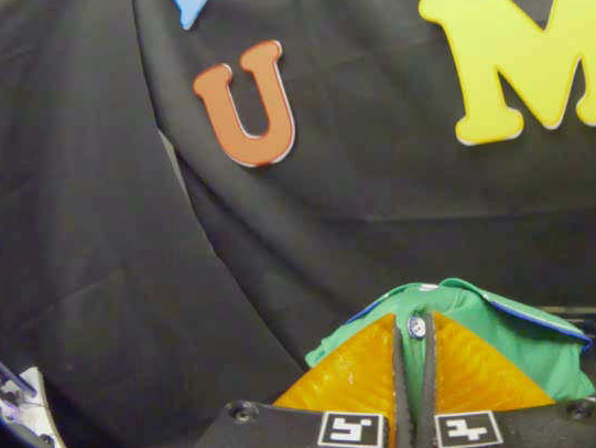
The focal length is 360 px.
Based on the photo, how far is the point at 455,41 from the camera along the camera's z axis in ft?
1.443

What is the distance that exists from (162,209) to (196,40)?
518 millimetres

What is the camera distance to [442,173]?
596 millimetres

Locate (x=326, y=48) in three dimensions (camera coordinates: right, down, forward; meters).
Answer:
(0.033, -0.366, 0.582)

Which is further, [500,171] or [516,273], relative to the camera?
[516,273]

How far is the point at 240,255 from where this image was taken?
1.107 metres

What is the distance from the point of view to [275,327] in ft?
4.086

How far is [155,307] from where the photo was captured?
973mm

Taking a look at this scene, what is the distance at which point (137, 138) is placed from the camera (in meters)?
0.905

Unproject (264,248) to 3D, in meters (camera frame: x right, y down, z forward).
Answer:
(-0.098, 0.082, 1.018)

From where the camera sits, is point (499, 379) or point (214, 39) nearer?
point (499, 379)

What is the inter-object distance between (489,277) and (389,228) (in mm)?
250

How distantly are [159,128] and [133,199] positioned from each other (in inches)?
9.37

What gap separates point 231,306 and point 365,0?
1002 millimetres

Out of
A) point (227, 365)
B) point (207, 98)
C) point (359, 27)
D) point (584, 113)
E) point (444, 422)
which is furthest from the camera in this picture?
point (227, 365)

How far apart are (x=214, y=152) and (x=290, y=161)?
0.802 ft

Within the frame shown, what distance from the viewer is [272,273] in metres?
1.070

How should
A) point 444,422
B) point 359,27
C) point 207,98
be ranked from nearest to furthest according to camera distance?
1. point 444,422
2. point 359,27
3. point 207,98

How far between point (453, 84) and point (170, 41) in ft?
2.520

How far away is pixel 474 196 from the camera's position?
0.585 metres

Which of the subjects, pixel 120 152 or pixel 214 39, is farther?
pixel 120 152

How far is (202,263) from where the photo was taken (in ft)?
3.439

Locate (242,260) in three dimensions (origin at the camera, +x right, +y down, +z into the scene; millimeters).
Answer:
(-180, 135, 1119)
